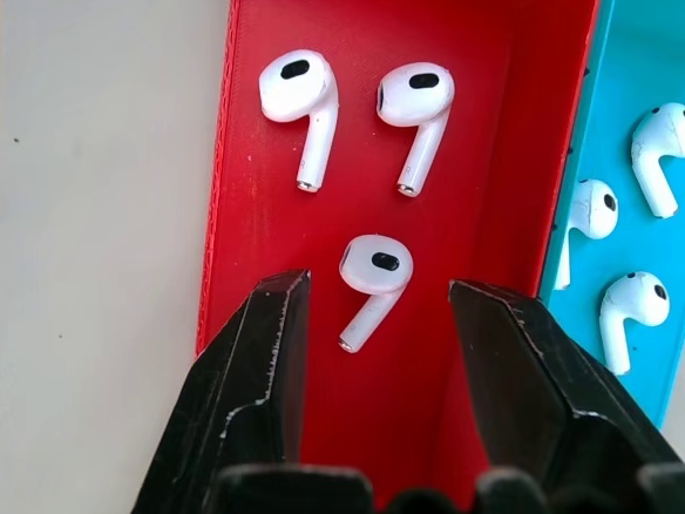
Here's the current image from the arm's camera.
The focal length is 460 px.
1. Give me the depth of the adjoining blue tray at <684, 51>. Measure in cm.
Looks like 12.7 centimetres.
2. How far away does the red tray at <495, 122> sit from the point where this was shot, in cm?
Roughly 12.1 centimetres from the viewpoint.
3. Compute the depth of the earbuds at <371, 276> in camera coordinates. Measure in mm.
I'd say 112 millimetres.
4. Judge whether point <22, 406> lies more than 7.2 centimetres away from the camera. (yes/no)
Yes.
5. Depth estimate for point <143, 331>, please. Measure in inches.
It's 4.7 inches away.
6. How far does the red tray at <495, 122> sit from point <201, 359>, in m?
It's about 0.095 metres.
